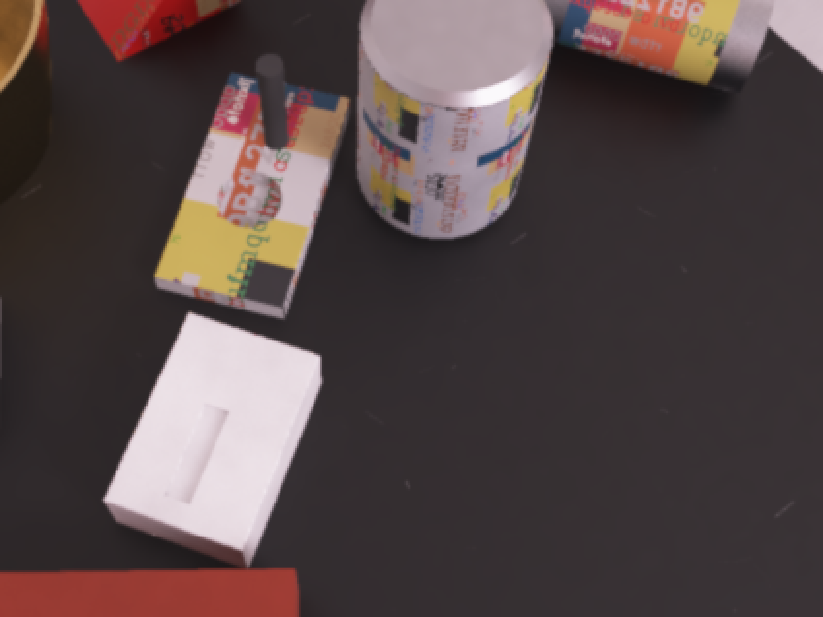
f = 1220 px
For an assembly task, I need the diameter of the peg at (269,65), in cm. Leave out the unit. 1
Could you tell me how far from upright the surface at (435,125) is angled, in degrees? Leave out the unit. 0
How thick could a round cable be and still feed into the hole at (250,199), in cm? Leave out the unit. 3
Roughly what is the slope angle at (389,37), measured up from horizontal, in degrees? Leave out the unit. 0
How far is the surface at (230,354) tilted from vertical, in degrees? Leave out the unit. 90
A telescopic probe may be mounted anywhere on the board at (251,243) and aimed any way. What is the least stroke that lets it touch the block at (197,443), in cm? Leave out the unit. 2
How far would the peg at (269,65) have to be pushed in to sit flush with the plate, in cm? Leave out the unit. 6
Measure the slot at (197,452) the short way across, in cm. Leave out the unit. 1
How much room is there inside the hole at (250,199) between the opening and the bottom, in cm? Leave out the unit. 1
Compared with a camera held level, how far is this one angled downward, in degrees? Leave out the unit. 65
